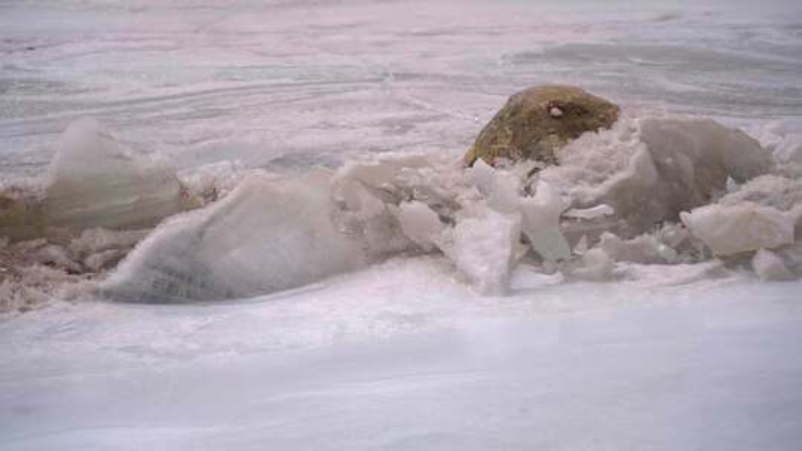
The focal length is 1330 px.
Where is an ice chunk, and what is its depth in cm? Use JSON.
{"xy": [241, 245], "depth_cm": 475.1}
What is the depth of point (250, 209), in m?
4.864
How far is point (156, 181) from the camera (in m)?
5.185
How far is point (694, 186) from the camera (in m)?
5.156
